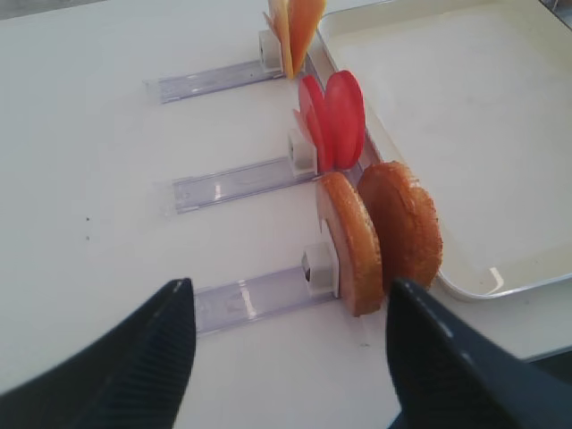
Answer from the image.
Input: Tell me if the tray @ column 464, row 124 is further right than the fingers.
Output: Yep.
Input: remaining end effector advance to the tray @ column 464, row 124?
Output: Counting only the direction the gripper points, the tray @ column 464, row 124 is ahead of the jaw tips by 0.312 m.
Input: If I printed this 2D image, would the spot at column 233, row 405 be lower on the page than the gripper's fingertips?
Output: Yep.
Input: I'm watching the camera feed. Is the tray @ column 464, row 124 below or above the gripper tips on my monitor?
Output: In the image, the tray @ column 464, row 124 is above the gripper tips.
